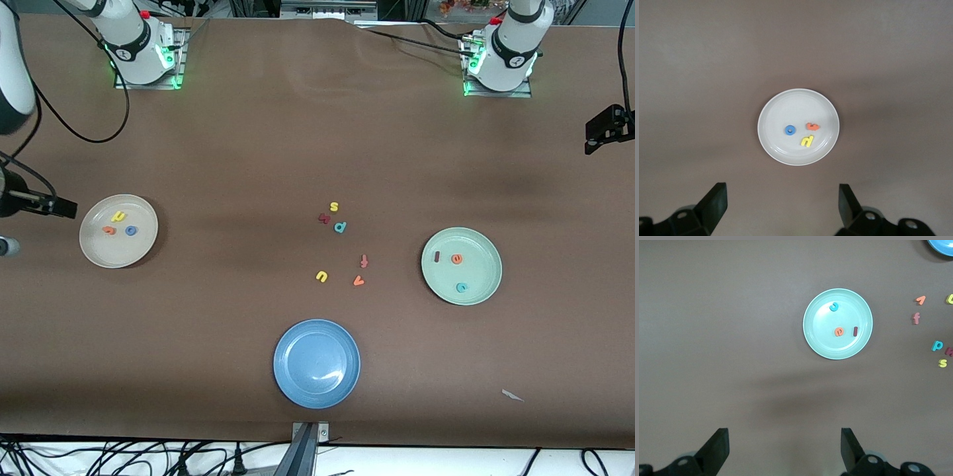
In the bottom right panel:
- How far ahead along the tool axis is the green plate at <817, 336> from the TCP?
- About 40.3 centimetres along the axis.
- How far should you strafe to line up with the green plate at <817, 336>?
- From here, 6.9 centimetres right.
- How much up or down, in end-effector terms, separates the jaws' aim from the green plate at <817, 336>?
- Nudge it 9.7 centimetres up.
